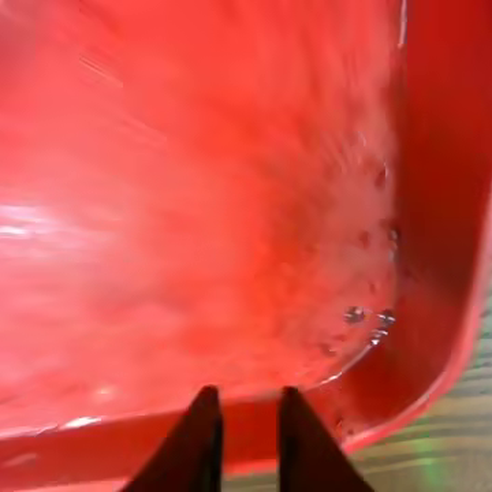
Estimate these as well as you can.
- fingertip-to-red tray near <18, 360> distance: 2.4 in
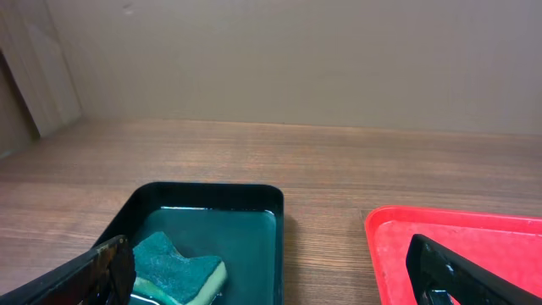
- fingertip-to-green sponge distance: 7.3 in
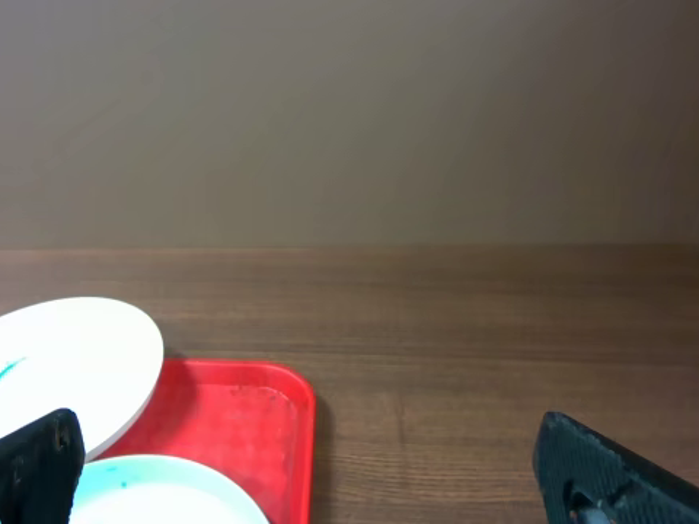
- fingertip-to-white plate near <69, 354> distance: 14.5 in
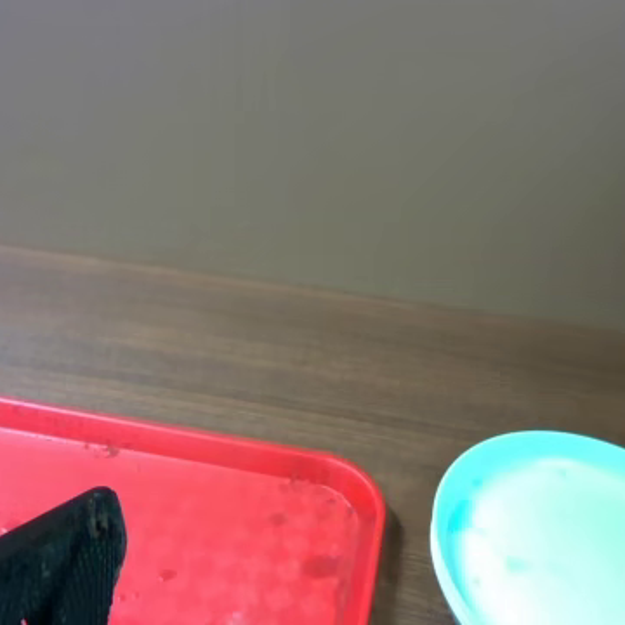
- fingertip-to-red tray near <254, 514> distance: 10.4 in
